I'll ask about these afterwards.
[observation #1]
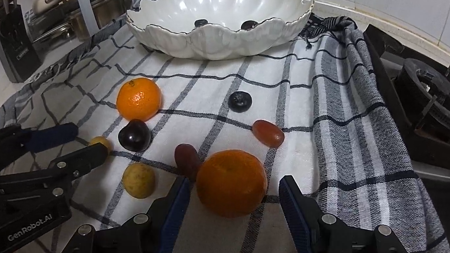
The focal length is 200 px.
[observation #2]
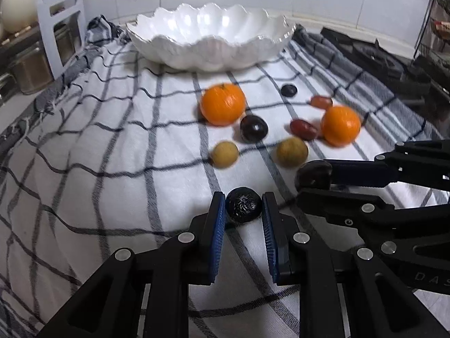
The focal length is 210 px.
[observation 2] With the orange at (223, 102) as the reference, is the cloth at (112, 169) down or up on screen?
down
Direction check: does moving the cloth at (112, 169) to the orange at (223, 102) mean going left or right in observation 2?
right
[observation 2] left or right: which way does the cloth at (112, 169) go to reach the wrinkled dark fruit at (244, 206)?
right
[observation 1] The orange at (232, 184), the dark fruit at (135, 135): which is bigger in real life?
the orange
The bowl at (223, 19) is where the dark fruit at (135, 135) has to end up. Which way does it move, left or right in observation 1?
right
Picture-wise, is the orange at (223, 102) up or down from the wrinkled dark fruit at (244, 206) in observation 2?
up
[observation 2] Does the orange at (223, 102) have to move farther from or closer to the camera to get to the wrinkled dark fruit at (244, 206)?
closer
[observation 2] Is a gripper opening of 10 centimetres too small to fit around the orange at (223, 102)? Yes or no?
no
